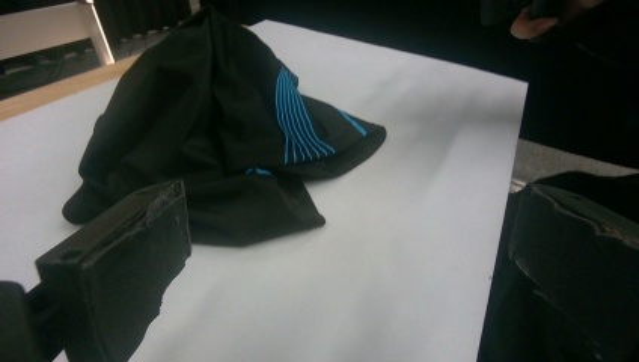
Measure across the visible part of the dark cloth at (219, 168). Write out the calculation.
Real span ≈ 19.3 cm
Endpoints: (114, 93), (304, 230)
Apparent span = √((304 - 114)² + (230 - 93)²) = 234 px
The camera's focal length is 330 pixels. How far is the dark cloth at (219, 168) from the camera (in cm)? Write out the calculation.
Distance = focal length × real span / apparent span = 330 × 19.3 / 234 = 27.2 cm
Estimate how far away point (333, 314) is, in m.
0.212
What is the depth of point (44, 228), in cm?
25.2
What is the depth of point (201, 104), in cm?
24.9
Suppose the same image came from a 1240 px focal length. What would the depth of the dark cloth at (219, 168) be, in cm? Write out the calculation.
Distance = focal length × real span / apparent span = 1240 × 19.3 / 234 = 102.3 cm
